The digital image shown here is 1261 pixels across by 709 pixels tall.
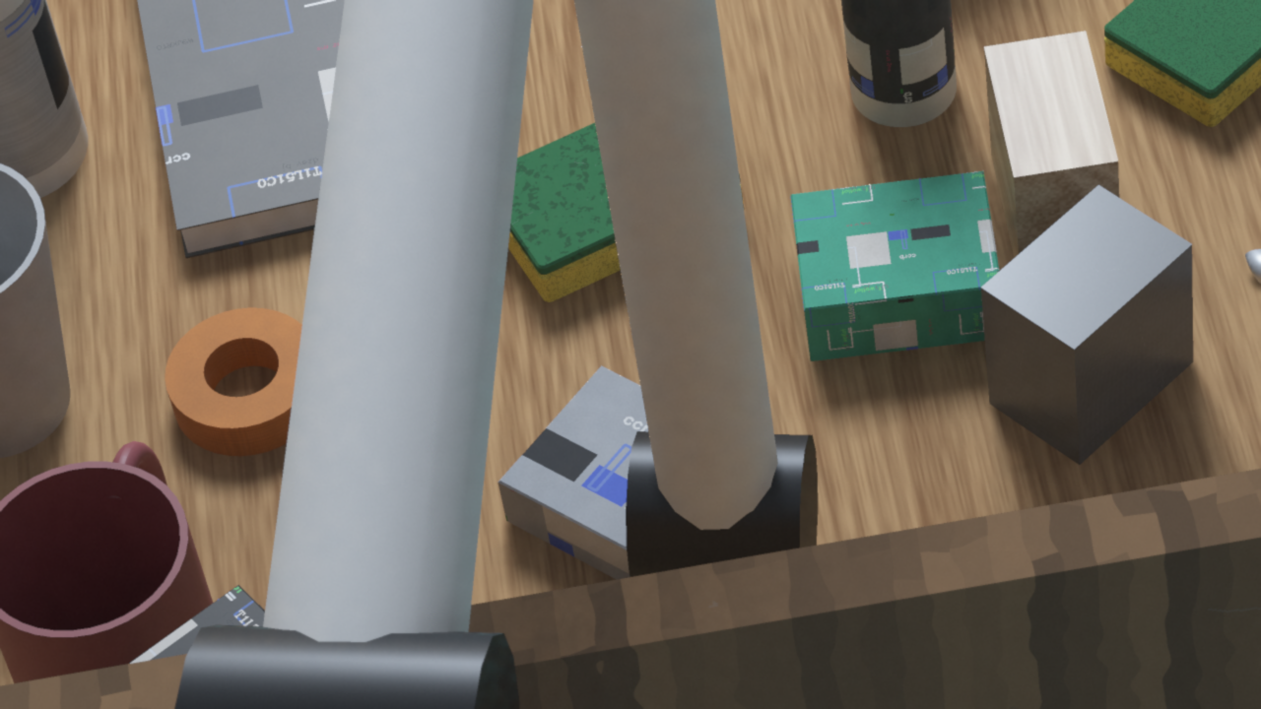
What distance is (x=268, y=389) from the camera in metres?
1.738

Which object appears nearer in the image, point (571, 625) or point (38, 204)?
point (571, 625)

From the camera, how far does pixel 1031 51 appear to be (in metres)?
1.744

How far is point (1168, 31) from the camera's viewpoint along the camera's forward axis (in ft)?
5.913

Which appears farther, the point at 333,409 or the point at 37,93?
the point at 37,93

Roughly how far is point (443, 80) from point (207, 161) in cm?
88.1

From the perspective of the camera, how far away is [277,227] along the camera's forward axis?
1815 millimetres

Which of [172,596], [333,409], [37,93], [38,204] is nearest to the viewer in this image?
[333,409]

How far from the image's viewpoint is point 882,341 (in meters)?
1.732

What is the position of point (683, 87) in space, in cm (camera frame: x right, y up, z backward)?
(1.7, 8.5, -133.5)

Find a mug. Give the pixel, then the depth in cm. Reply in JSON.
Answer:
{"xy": [94, 566], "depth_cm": 164.7}

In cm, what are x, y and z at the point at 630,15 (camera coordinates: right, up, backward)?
(0.0, 10.6, -130.6)

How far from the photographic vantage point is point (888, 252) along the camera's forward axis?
1727 mm

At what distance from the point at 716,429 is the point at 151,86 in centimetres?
50.6

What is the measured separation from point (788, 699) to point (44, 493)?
25.47 inches

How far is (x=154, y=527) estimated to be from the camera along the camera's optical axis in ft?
5.319

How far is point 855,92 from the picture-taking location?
71.61 inches

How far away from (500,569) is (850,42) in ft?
0.936
